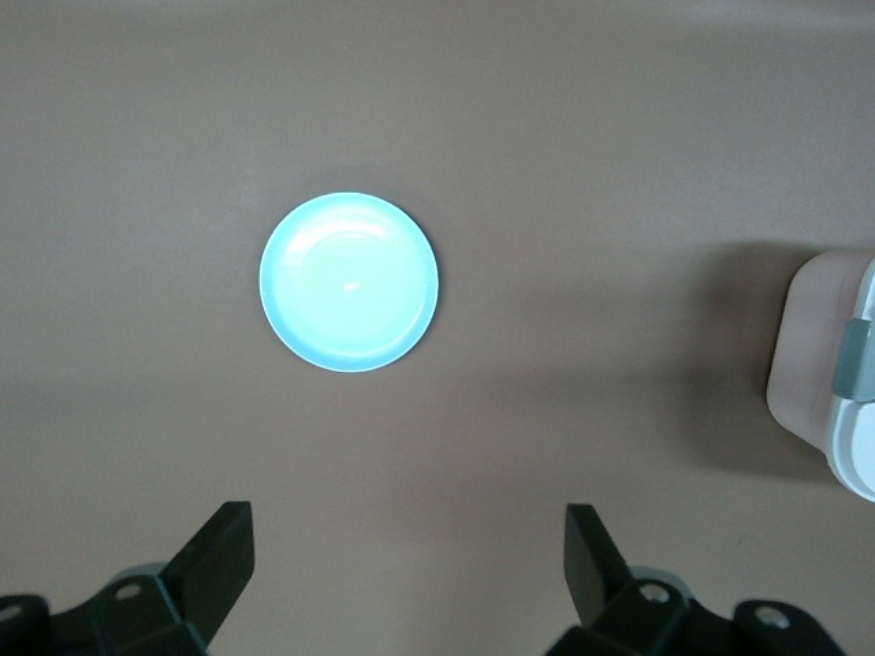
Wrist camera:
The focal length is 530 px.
The real-world width of the blue plate at (347, 282) is close to 18.8 cm.
From the viewpoint of this photo, the blue plate at (347, 282) is 55.8 cm away.
